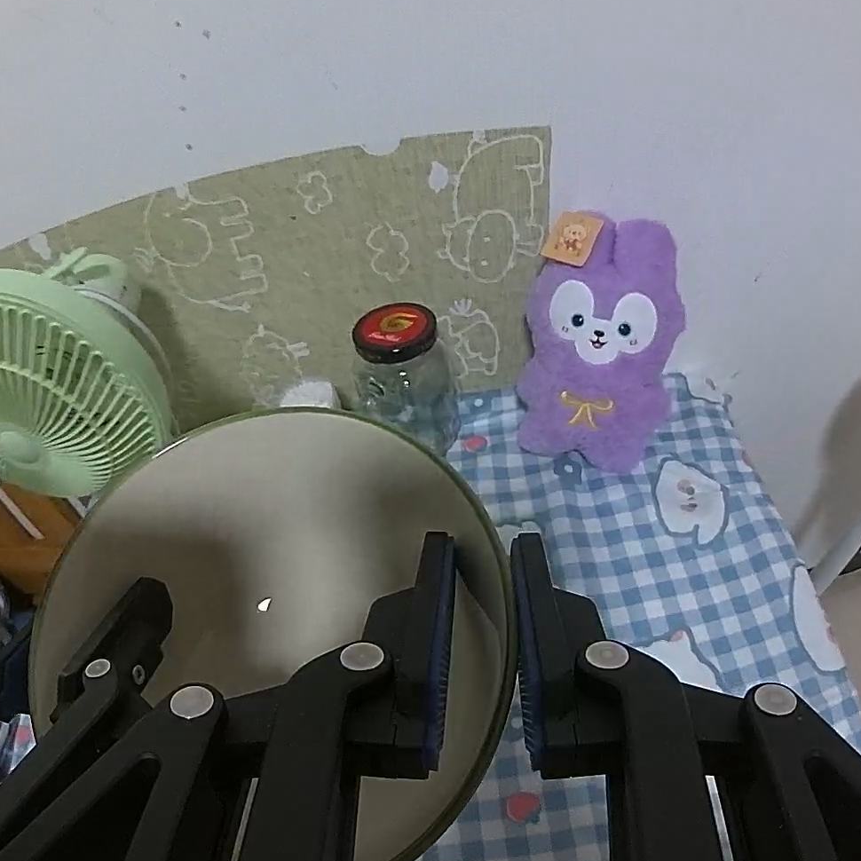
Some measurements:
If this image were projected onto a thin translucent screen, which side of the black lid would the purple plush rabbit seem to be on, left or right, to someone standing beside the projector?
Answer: Right.
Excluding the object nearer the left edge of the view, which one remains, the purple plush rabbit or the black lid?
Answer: The purple plush rabbit.
